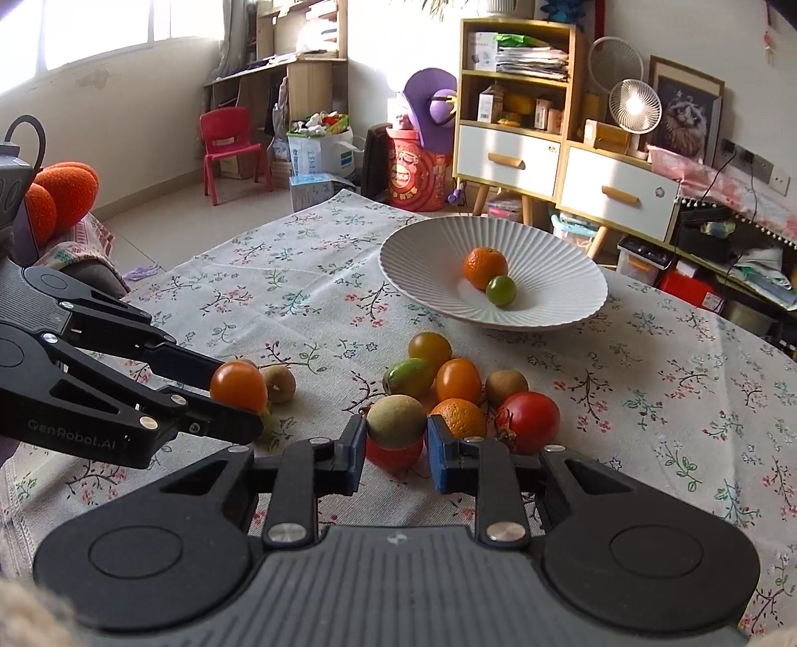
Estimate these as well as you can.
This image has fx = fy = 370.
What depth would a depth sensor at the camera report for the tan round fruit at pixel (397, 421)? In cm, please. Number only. 14.6
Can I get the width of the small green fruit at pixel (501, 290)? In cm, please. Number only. 2.7
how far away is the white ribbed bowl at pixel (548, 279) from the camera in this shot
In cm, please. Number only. 33.8
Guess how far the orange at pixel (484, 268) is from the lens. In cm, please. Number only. 32.5
